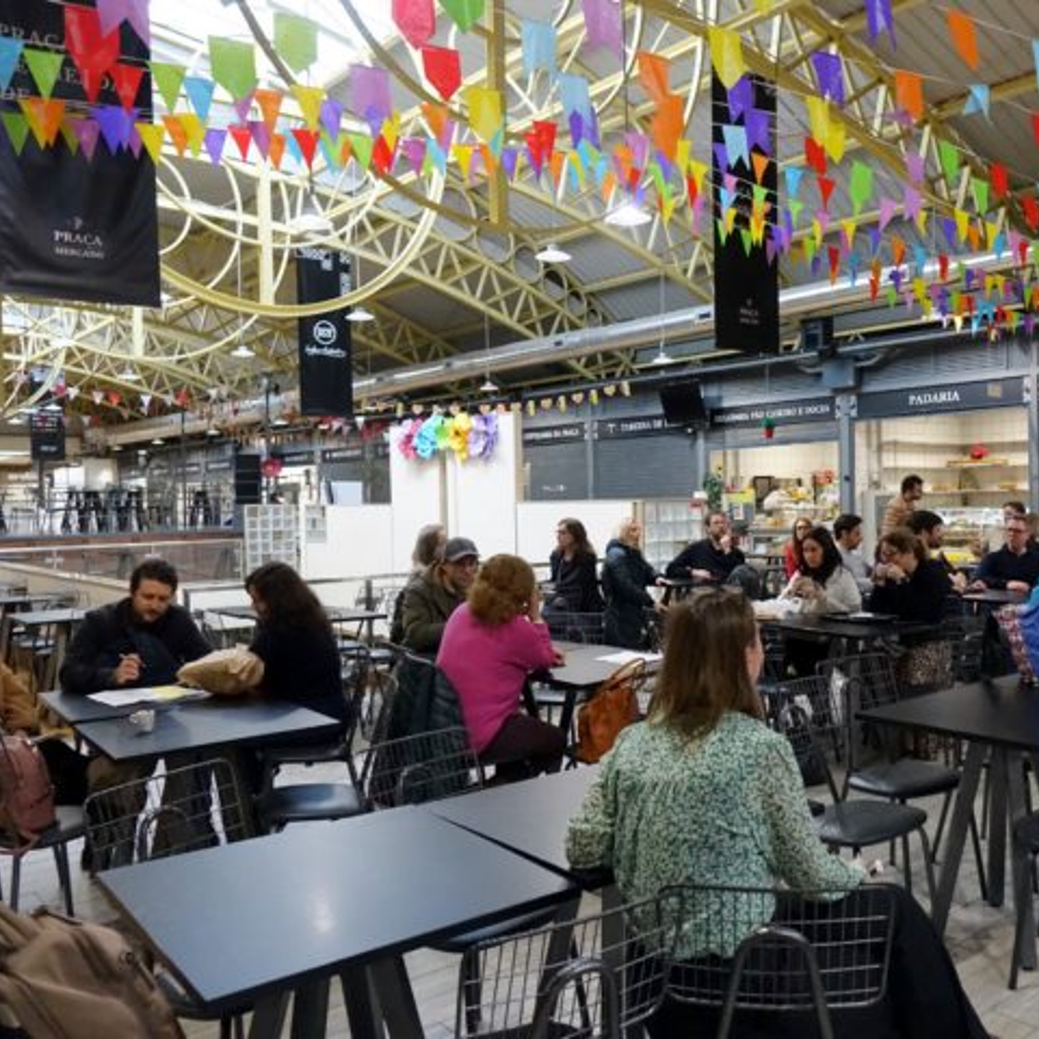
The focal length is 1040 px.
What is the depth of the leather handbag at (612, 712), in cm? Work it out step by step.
Endpoints: (642, 670), (574, 743)
True size ≈ 36.4 cm
Apparent size = √((642 − 574)² + (743 − 670)²) = 100 px
Depth = focal length × true size ÷ apparent size = 1040 × 36.4 ÷ 100 = 378.6 cm
